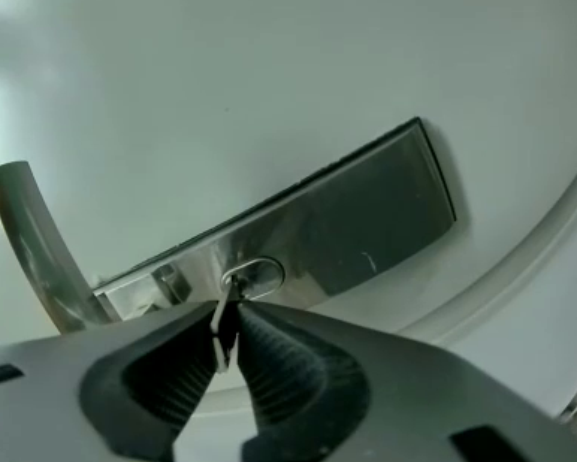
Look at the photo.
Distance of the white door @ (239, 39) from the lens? 10.7 centimeters.
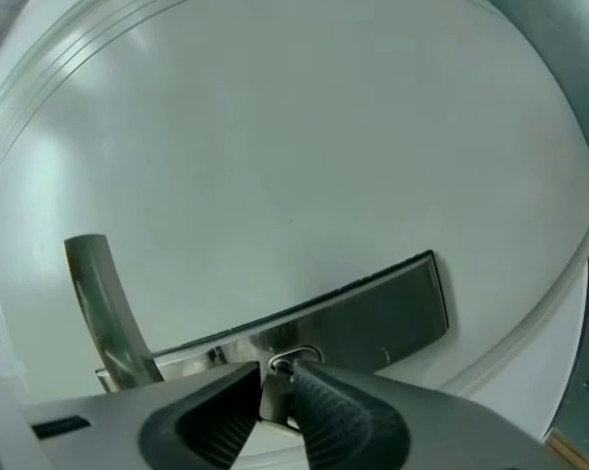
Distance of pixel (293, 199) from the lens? 15.3 centimeters.
